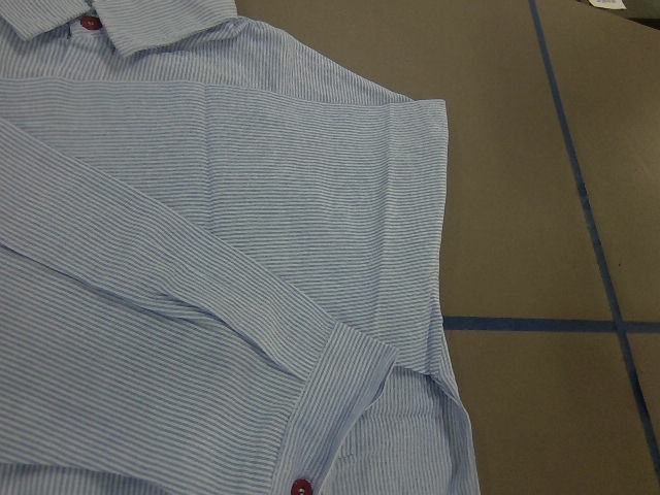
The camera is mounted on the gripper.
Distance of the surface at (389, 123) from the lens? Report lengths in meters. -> 0.387 m.
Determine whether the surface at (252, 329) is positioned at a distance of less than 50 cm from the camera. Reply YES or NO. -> YES.
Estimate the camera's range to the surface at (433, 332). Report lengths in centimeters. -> 32.2 cm.
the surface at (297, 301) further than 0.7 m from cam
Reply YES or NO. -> NO.
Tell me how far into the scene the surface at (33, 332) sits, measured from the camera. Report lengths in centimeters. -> 24.3 cm.
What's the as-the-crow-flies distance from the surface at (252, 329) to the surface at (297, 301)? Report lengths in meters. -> 0.034 m.
